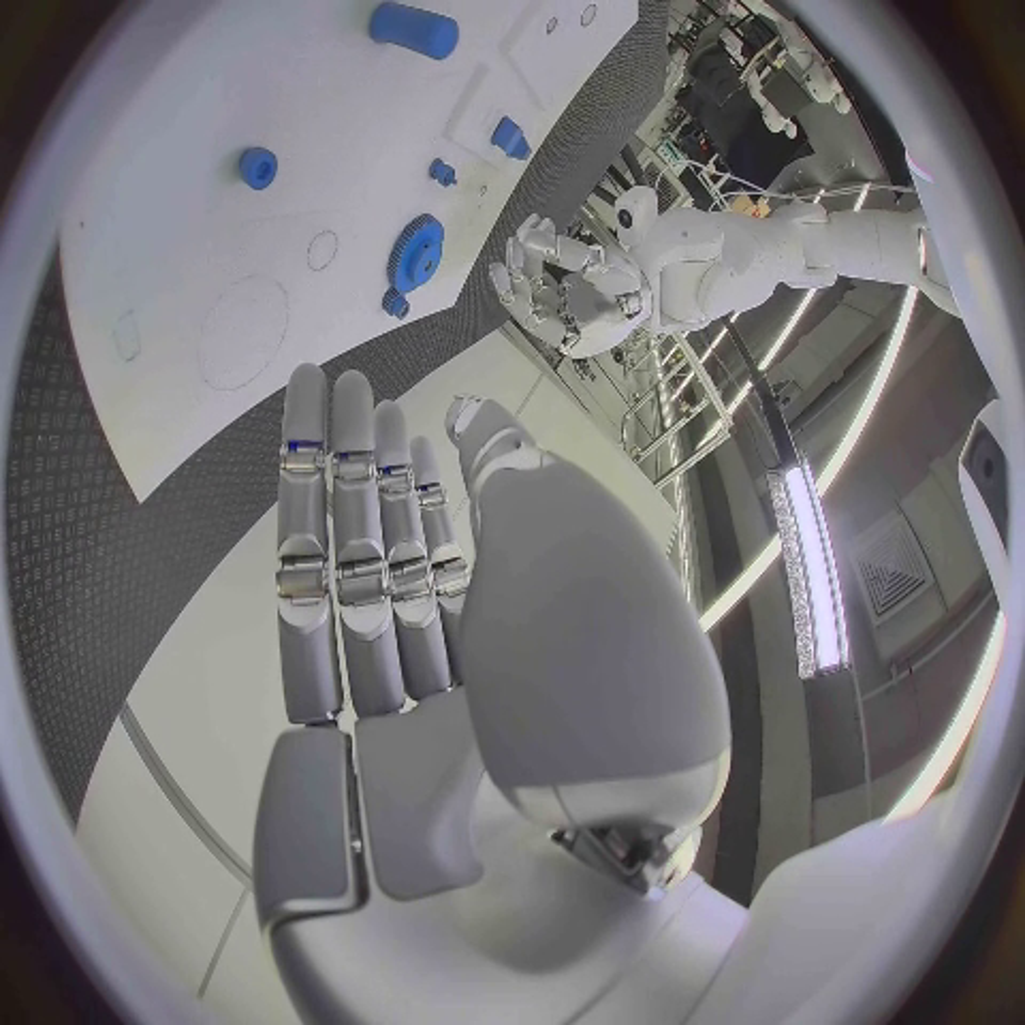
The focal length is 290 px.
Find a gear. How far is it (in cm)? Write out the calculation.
Pixel: (419, 248)
Endpoints: (399, 289), (433, 220)
Size in pixels = sqrt((433 - 399)^2 + (289 - 220)^2) = 77 px
Actual size: about 5.6 cm
Distance = focal length * actual size / size in pixels = 290 * 5.6 / 77 = 21.1 cm
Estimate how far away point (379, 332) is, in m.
0.253
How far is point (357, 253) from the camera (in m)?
0.157
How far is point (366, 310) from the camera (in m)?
0.211
